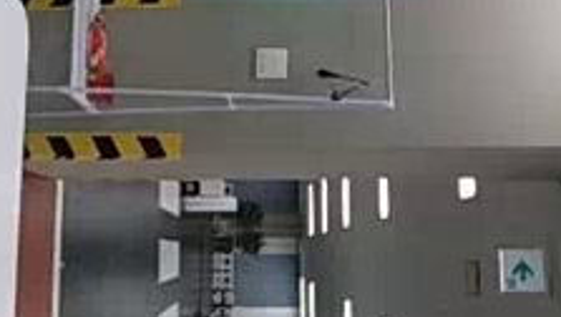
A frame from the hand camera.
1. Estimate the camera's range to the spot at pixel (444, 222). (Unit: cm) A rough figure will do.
481 cm
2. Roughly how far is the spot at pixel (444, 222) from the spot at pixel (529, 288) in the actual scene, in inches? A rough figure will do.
68 in
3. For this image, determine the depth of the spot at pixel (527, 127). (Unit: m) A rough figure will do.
2.24 m
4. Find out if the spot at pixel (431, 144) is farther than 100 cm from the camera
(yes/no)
Yes
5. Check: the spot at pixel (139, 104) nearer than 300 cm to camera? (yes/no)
Yes
